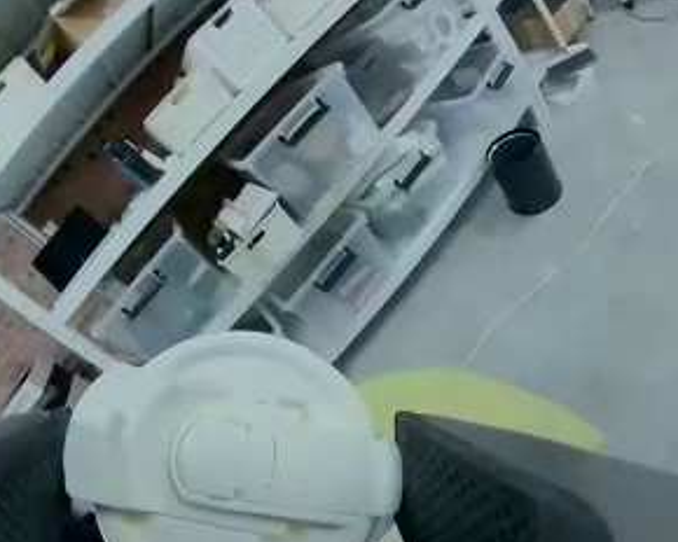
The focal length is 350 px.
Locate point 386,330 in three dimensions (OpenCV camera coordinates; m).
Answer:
(0.201, 0.246, 1.505)

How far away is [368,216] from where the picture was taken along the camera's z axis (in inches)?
53.22

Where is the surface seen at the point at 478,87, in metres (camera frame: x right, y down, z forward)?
(0.558, -0.676, 1.275)

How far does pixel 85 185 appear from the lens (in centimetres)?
127.3

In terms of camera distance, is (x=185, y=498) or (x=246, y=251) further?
(x=246, y=251)

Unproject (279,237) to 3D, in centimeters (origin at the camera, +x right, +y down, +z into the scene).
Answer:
(-17.3, -10.0, 103.8)

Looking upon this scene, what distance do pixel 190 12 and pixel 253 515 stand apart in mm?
1788

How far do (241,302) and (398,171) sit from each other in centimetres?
73.2

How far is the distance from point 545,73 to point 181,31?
5.790ft

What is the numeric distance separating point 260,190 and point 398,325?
2.645 ft

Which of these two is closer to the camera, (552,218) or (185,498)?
(185,498)

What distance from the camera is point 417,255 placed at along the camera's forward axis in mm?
1451

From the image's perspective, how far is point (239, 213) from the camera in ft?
3.37

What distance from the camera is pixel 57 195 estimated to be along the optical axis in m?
1.22

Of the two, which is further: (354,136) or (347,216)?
(347,216)

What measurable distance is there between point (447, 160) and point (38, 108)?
4.813 feet

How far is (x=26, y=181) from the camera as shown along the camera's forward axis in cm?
103.6

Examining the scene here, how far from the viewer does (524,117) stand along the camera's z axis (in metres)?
1.67

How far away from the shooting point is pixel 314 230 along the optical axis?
3.861ft

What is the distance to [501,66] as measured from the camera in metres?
1.30

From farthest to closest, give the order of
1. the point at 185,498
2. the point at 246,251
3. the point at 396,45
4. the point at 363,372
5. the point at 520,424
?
the point at 363,372 → the point at 396,45 → the point at 246,251 → the point at 520,424 → the point at 185,498

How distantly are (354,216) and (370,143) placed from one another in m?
0.26

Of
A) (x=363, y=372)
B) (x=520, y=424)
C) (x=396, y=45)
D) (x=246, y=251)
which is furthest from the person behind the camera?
(x=363, y=372)
